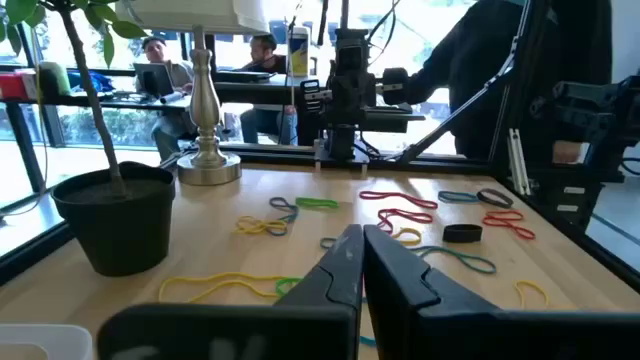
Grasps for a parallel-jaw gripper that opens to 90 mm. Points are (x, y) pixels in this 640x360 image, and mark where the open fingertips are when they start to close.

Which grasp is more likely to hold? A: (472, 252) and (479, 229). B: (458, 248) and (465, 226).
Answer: B

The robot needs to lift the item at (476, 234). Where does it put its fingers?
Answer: [[430, 233], [491, 238]]

